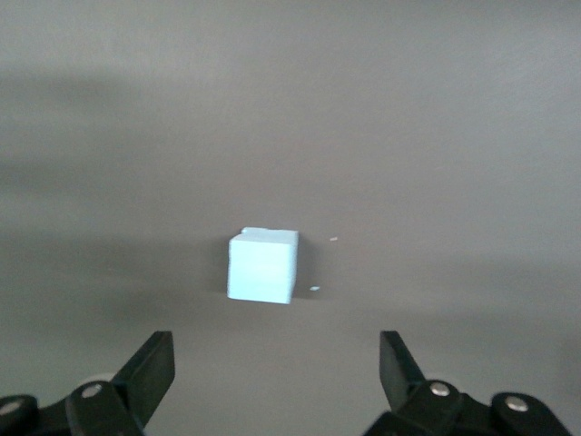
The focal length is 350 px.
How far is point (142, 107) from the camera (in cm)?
37.4
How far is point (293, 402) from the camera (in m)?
0.42
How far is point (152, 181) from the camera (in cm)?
38.7
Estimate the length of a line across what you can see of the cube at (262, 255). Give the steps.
Physical span ≈ 7.8 cm
Edges: (259, 301), (264, 228)
Apparent span = √((264 − 259)² + (301 − 228)²) = 73 px
